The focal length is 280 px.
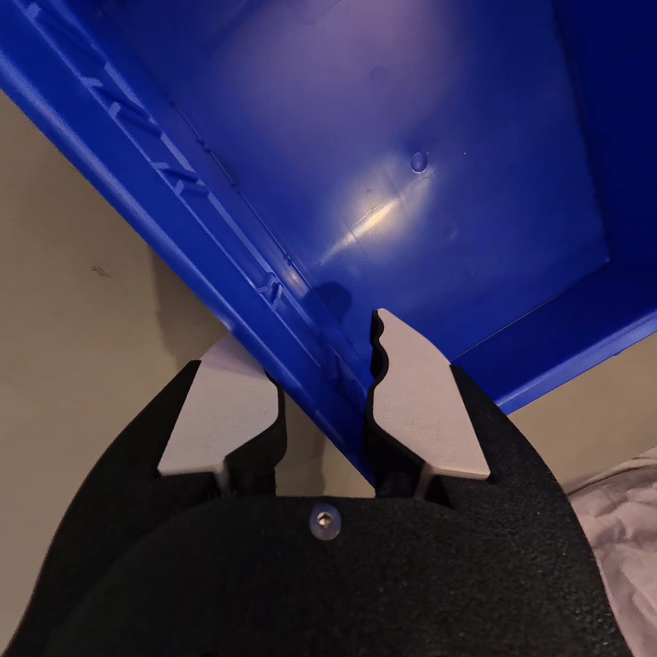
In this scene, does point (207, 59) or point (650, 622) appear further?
point (650, 622)

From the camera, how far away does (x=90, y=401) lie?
0.191 m

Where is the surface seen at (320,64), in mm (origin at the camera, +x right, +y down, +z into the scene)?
(-4, -131, 137)

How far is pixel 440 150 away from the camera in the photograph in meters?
0.156

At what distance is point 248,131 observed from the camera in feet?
0.470

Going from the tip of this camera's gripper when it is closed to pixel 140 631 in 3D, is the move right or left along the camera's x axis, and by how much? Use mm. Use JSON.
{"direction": "left", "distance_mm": 25}

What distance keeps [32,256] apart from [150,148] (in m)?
0.133

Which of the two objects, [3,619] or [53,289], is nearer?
[53,289]

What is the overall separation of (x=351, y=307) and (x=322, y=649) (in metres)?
0.160

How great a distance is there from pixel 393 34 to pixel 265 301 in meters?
0.150

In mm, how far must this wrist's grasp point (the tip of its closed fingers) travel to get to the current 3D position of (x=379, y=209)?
73

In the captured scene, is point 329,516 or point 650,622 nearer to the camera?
point 329,516

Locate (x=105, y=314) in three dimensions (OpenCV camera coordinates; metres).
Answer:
(-0.138, -0.009, 0.171)

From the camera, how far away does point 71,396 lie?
0.188m

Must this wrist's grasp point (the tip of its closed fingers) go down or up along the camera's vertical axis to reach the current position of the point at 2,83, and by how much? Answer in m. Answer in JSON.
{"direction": "up", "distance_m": 0.041}

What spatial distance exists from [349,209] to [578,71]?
0.140m

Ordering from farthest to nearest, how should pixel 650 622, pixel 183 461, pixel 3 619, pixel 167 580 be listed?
pixel 3 619 → pixel 650 622 → pixel 183 461 → pixel 167 580

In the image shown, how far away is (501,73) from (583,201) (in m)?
0.094

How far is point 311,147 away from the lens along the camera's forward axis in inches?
5.88

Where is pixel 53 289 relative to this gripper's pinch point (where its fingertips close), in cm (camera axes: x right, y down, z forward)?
(-16.1, -1.5, 1.8)

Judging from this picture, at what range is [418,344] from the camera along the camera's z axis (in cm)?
10.3

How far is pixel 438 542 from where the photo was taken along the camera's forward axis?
0.047 metres

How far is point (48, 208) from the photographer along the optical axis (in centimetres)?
14.7

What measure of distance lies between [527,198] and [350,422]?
17.4cm

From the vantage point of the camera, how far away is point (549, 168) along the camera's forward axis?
0.166 m

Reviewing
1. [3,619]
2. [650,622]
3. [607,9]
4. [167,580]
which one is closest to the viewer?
[167,580]

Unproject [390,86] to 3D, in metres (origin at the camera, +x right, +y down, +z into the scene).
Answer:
(0.032, -0.126, 0.143)
